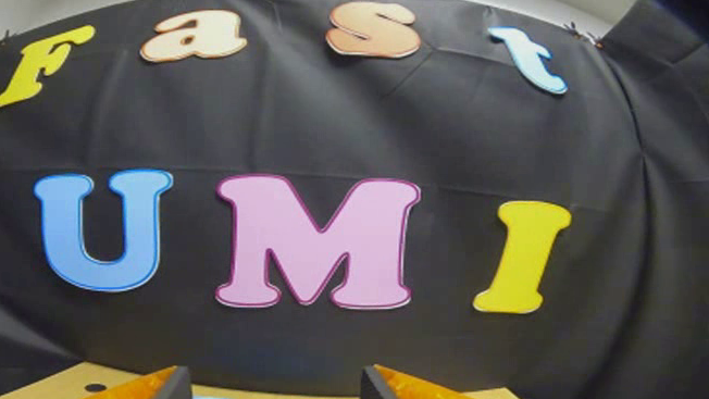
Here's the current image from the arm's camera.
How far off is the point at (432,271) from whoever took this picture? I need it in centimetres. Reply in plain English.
The distance from the camera to the point at (432,271) is 48.9 cm.
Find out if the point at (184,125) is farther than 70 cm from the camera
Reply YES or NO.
NO
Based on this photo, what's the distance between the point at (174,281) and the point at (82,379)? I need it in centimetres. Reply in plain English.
Between the point at (174,281) and the point at (82,379), the distance is 39.4 cm.
